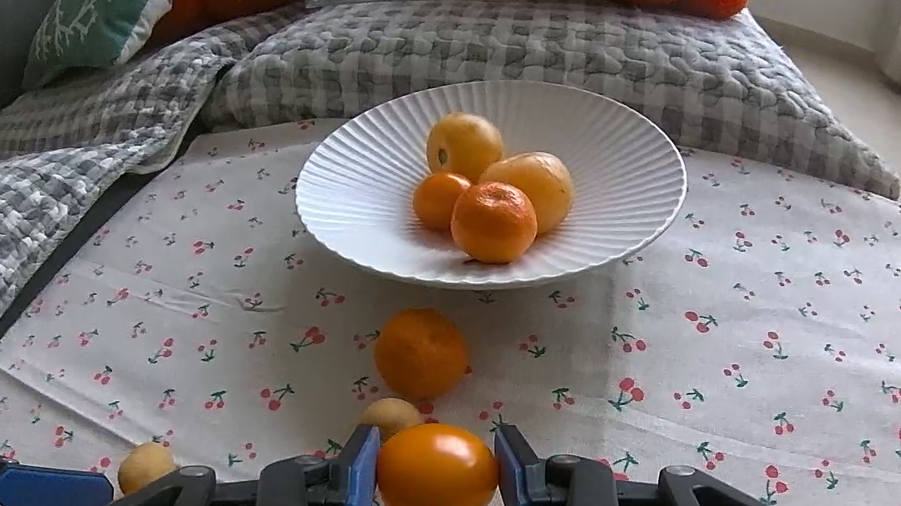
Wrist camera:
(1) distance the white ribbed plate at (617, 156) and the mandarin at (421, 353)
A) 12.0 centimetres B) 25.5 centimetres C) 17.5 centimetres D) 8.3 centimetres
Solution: C
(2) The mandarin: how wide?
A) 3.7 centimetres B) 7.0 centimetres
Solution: A
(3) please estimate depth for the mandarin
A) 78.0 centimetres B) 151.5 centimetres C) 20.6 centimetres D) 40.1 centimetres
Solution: C
